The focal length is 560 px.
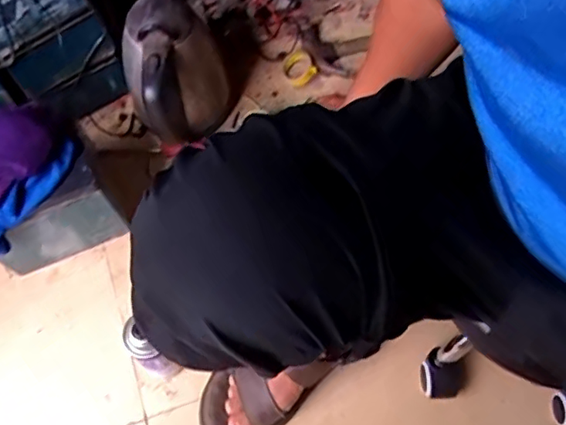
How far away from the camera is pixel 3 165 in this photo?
0.68 meters

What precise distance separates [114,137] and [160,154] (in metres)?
0.10

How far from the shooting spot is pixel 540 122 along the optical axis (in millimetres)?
289

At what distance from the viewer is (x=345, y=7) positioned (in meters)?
1.07

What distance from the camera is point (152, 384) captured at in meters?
0.78

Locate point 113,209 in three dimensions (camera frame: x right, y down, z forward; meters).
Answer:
(-0.239, -0.004, 0.798)

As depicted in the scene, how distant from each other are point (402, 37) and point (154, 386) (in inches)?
21.86

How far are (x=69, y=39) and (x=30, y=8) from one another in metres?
0.07

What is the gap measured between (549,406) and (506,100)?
1.977 feet

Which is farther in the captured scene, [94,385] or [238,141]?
[94,385]

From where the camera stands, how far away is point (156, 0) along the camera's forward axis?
0.78 meters

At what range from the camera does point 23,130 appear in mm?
683

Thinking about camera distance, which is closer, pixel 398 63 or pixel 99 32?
pixel 398 63

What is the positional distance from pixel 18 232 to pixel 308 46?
571 mm

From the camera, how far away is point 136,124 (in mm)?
961

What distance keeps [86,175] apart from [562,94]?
0.60 m

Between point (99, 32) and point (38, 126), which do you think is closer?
point (38, 126)

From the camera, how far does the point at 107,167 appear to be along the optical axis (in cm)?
94.7

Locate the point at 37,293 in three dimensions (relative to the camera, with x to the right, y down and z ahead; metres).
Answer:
(-0.371, 0.122, 0.854)

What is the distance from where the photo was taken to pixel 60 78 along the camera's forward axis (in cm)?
86.0

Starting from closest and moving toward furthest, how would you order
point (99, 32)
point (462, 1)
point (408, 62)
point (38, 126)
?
point (462, 1), point (408, 62), point (38, 126), point (99, 32)

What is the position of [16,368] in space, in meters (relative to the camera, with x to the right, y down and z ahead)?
(-0.377, 0.220, 0.799)

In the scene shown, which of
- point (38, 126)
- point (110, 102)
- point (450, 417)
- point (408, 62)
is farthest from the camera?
point (110, 102)
